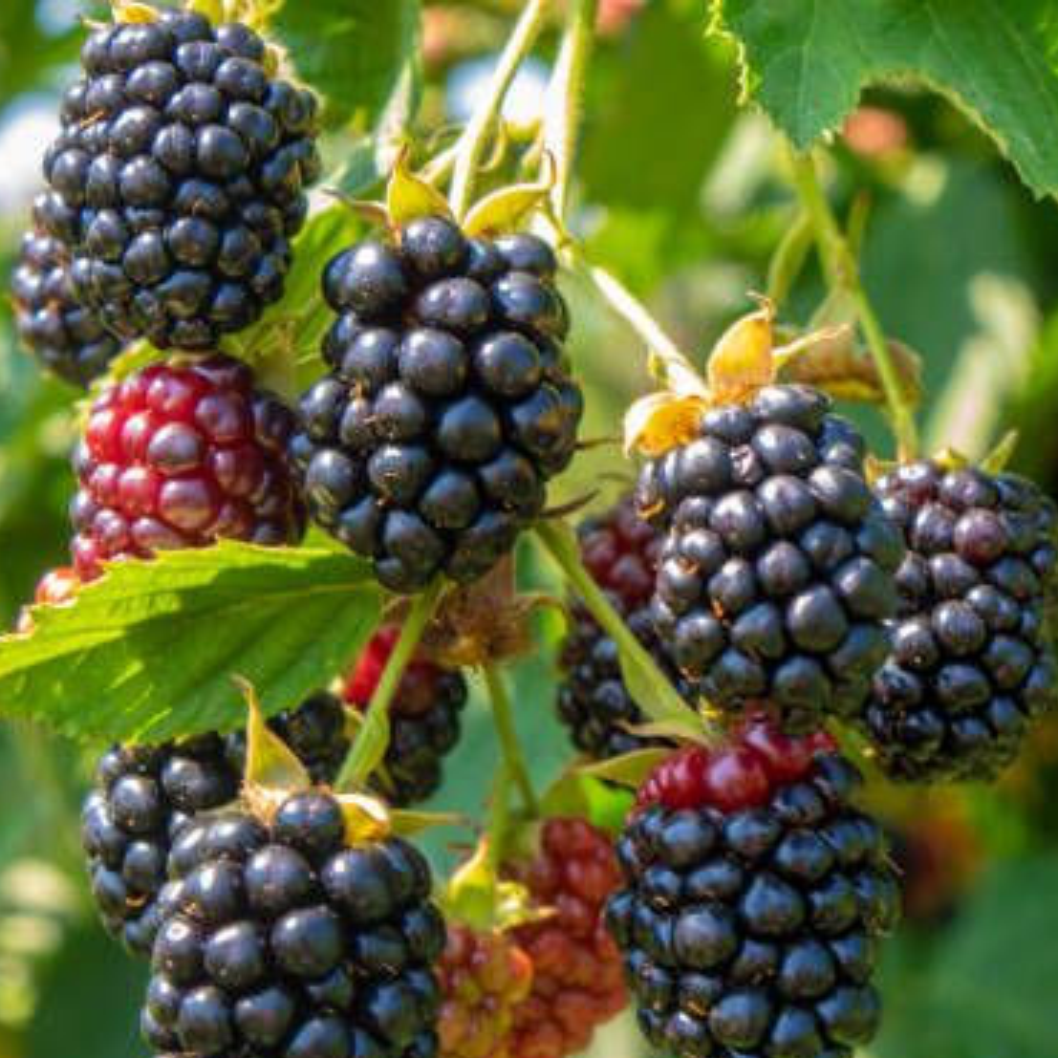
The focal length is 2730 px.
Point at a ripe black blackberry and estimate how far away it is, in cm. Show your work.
Position in the image: (437, 402)
Edge pixels: (405, 589), (457, 227)
Size in pixels = √((457 - 405)² + (589 - 227)²) = 366 px
True size ≈ 2.5 cm
Distance = focal length · true size / size in pixels = 2730 · 2.5 / 366 = 18.6 cm
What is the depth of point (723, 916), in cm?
19.3
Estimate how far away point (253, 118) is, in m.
0.199
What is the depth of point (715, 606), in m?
0.191
